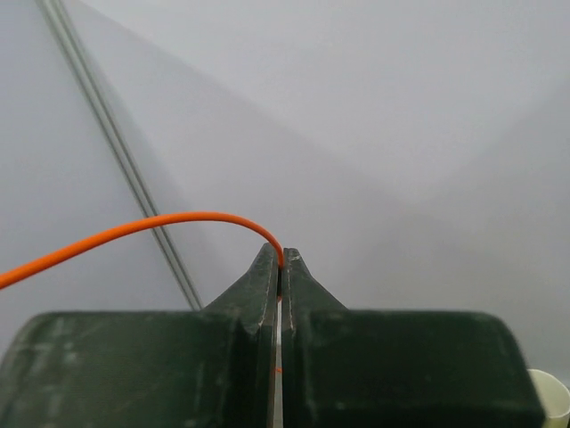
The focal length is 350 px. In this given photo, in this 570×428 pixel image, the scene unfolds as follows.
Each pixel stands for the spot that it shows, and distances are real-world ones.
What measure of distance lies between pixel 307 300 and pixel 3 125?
0.782m

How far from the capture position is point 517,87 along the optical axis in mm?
460

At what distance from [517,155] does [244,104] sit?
0.455 meters

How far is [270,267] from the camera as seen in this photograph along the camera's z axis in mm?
112

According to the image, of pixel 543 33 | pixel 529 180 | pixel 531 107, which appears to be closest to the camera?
pixel 543 33

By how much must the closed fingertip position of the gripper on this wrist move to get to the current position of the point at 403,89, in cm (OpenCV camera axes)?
(18.0, -20.4, 37.3)

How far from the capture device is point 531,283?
0.579 m

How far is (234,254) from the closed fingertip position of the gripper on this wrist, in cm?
73.7

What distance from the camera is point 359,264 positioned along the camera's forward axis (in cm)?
71.4

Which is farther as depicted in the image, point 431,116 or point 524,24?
point 431,116

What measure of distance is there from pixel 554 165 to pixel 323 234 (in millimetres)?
393

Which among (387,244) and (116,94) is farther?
(116,94)

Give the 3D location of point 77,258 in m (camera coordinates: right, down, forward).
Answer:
(-0.449, 0.096, 0.745)

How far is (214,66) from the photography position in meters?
0.641

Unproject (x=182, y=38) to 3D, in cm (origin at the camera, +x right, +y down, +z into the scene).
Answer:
(-19.4, -32.4, 64.3)

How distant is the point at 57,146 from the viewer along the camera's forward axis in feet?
2.337

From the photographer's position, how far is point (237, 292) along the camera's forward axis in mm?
92

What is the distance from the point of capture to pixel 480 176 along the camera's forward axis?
1.744ft

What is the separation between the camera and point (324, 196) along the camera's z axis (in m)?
0.670

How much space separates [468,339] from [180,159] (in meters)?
0.806

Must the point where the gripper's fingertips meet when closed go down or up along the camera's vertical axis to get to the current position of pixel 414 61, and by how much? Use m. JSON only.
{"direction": "up", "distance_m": 0.236}

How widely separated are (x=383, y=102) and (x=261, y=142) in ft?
0.793

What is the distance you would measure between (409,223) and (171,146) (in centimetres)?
52.9

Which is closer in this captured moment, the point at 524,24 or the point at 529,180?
the point at 524,24

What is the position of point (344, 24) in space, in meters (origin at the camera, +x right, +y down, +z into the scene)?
(0.086, -0.282, 0.517)

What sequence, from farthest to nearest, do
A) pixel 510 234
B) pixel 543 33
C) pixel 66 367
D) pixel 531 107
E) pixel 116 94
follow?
pixel 116 94 → pixel 510 234 → pixel 531 107 → pixel 543 33 → pixel 66 367

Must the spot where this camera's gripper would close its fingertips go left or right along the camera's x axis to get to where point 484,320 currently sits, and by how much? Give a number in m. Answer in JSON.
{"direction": "right", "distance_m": 0.022}
